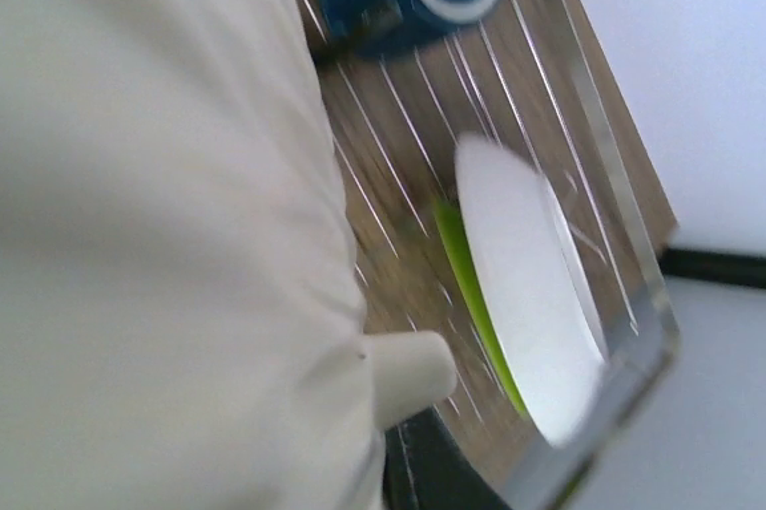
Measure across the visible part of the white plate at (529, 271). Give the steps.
Actual size ≈ 18.2 cm
Edge pixels: (485, 139), (580, 425)
Size in the image = √((580 − 485)² + (425 − 139)²) = 301 px
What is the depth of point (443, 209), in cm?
36.9
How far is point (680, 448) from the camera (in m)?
0.46
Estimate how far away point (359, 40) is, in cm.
30.2
